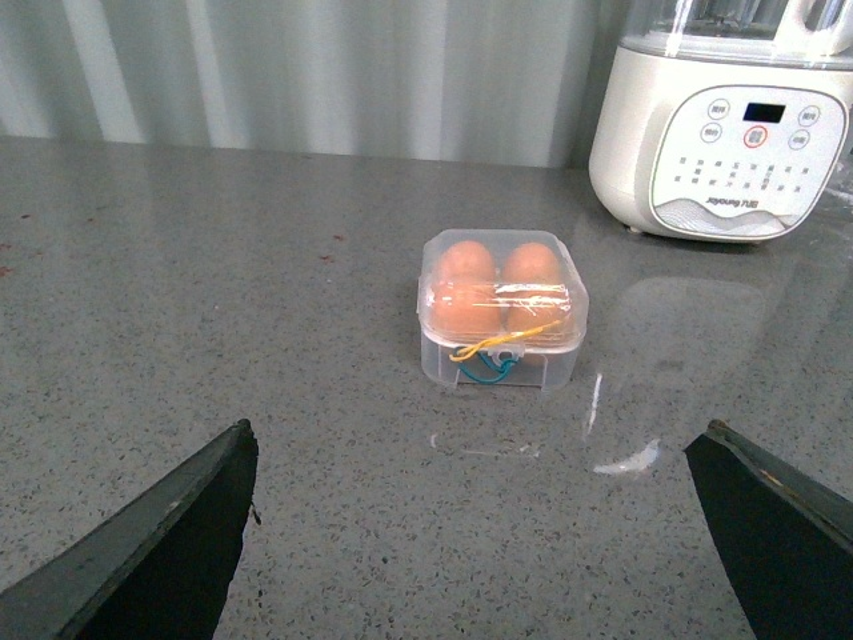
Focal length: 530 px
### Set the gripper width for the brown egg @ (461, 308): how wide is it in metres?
Approx. 0.040m

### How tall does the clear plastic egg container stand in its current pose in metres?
Approx. 0.066m

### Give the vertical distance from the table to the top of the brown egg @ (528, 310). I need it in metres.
Approx. 0.064m

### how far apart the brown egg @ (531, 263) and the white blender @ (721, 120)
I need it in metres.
Approx. 0.251m

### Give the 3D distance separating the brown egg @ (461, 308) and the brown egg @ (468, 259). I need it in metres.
Approx. 0.055m

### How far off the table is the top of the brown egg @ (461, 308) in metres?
Approx. 0.060m

